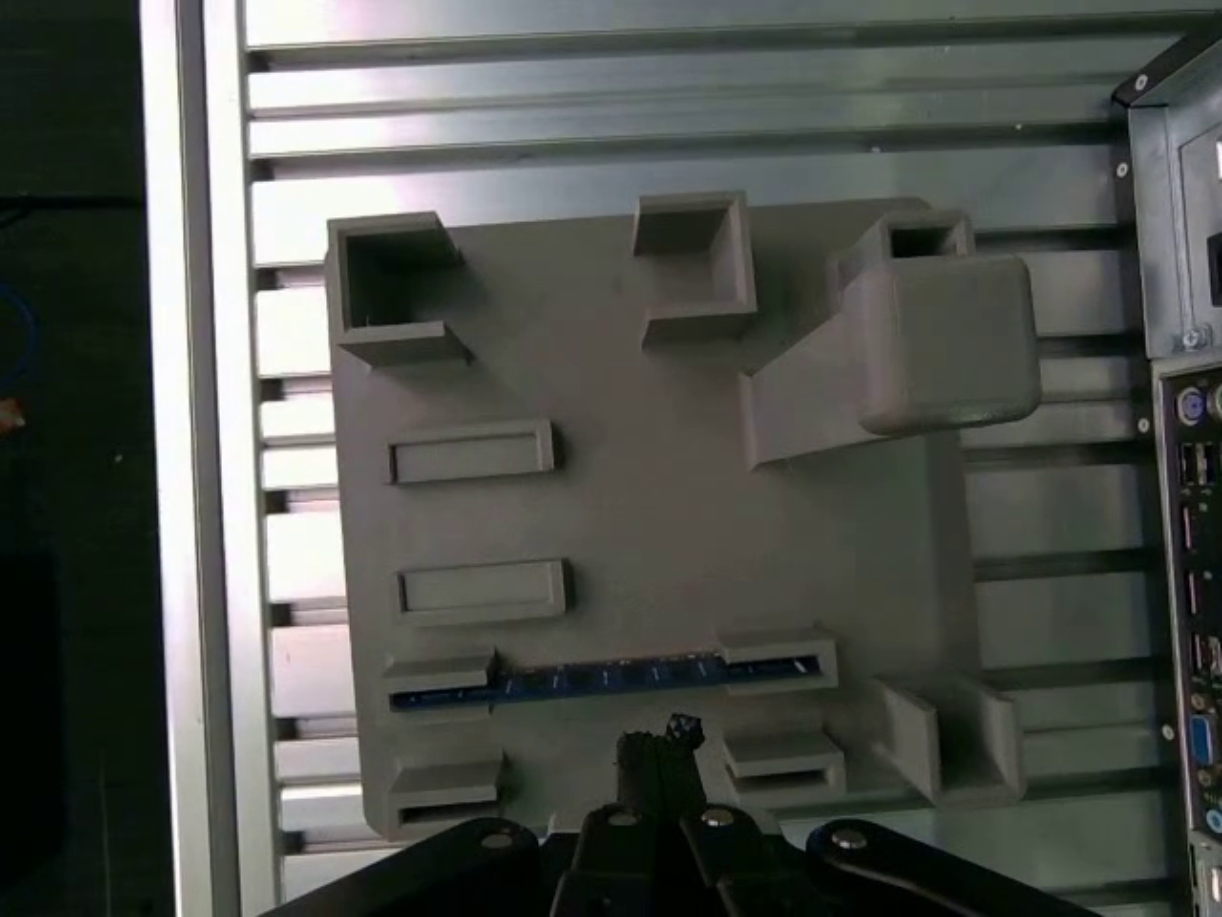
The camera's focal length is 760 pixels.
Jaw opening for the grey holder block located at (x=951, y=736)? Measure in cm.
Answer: 4.5 cm.
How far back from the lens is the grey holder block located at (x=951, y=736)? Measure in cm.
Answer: 24.4 cm.
